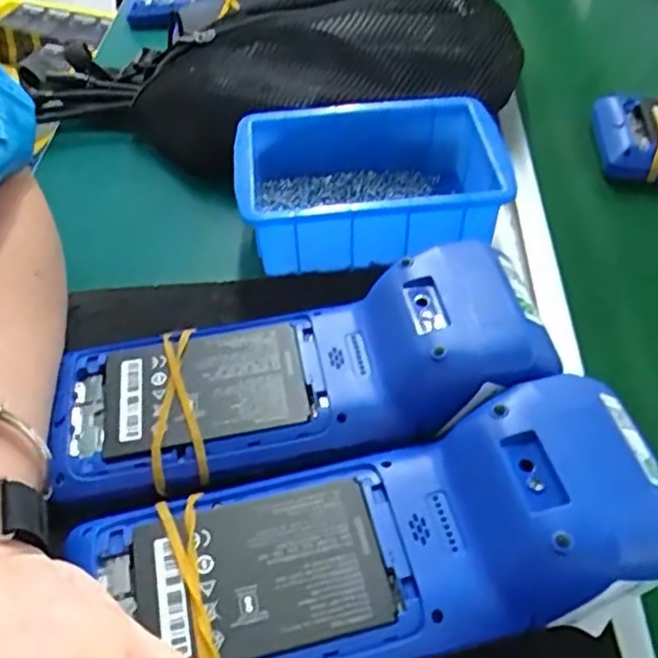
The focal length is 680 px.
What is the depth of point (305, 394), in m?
0.28
